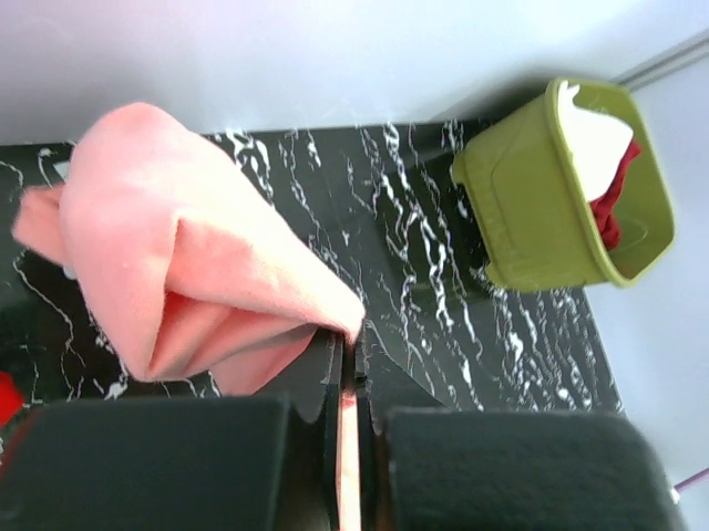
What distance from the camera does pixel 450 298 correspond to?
1.888 feet

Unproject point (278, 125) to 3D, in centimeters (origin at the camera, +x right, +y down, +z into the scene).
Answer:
(-8.2, -15.2, 45.3)

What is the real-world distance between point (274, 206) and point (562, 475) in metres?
0.430

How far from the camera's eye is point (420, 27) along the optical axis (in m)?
0.343

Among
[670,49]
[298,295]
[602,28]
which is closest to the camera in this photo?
[298,295]

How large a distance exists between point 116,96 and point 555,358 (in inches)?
27.17

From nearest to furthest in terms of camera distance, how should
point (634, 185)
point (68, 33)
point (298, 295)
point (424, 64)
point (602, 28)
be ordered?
1. point (298, 295)
2. point (68, 33)
3. point (424, 64)
4. point (602, 28)
5. point (634, 185)

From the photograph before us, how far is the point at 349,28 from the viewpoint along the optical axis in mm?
312

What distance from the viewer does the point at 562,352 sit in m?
0.717

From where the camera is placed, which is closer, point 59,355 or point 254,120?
point 59,355

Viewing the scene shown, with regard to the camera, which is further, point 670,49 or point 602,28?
point 670,49

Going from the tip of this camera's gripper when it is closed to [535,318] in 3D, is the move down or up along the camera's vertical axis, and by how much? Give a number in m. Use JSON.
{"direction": "down", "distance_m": 0.058}

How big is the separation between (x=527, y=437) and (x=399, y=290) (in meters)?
0.492

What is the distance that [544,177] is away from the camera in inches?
20.24

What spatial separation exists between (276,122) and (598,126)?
374mm

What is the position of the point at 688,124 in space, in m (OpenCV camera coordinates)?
(0.530, -0.232, 0.682)

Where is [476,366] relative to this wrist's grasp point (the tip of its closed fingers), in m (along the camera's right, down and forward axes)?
(0.165, 0.112, 0.432)

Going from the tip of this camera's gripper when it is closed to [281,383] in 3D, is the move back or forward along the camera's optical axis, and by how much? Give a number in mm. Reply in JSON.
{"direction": "back", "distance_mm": 63}

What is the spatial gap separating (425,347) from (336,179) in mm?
230

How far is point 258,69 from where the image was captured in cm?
32.8

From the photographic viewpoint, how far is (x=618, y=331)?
824 mm

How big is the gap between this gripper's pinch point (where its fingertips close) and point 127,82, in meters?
0.254

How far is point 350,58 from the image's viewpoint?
359 millimetres

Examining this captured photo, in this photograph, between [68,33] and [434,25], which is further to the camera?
[434,25]

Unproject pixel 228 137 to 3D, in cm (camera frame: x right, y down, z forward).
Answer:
(-12.6, -13.1, 42.6)

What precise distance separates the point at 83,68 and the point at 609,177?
532 millimetres

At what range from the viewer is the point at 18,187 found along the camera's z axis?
314mm
